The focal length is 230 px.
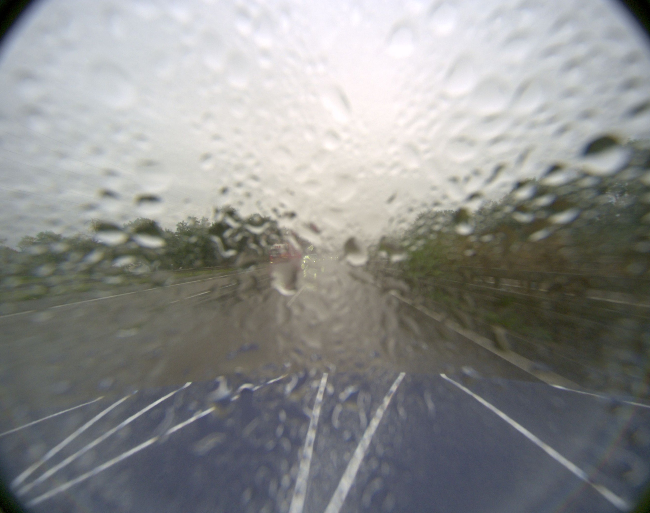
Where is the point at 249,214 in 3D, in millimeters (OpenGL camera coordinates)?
(-23821, 13844, -70554)

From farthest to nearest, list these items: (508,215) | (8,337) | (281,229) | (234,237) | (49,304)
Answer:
1. (281,229)
2. (234,237)
3. (508,215)
4. (49,304)
5. (8,337)

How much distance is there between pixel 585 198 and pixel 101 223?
60.7 m

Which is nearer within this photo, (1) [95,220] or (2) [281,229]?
(1) [95,220]

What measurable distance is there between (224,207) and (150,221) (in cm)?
3127

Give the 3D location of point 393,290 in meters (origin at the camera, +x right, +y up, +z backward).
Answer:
(3.05, -1.43, -10.33)

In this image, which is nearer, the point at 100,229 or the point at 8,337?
the point at 8,337

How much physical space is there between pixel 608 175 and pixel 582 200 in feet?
9.62

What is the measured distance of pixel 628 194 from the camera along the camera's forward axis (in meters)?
25.6

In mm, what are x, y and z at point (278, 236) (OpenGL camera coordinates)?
(-15521, 7250, -74927)

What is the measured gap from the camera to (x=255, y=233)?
67.9 metres

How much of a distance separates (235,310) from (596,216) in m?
40.7

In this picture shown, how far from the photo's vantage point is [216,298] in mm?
9418

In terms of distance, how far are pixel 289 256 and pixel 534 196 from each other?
1498 inches

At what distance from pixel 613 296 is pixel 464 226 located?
5543 cm

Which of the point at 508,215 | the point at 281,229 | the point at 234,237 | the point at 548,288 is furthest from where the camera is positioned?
the point at 281,229

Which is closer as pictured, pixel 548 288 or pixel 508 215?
pixel 548 288

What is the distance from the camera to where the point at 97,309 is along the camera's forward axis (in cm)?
799

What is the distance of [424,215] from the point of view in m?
79.9

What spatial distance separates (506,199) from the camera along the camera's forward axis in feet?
129

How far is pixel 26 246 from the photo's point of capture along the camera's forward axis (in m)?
62.8

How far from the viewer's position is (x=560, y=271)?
402cm

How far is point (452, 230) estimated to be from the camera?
5739cm
